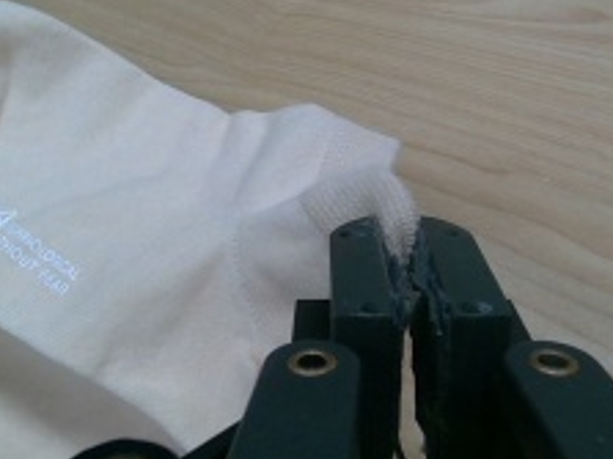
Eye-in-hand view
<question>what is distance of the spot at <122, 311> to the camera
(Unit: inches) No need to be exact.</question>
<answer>About 5 inches.</answer>
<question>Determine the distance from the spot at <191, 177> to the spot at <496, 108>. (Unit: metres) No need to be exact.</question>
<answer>That's roughly 0.13 metres.</answer>
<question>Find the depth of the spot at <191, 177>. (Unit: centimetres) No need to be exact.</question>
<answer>That's 16 centimetres.</answer>
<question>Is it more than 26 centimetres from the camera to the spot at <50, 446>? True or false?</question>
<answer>False.</answer>
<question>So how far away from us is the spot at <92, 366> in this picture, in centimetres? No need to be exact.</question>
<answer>Estimated at 12 centimetres.</answer>
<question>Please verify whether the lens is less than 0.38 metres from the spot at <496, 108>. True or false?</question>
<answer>True.</answer>
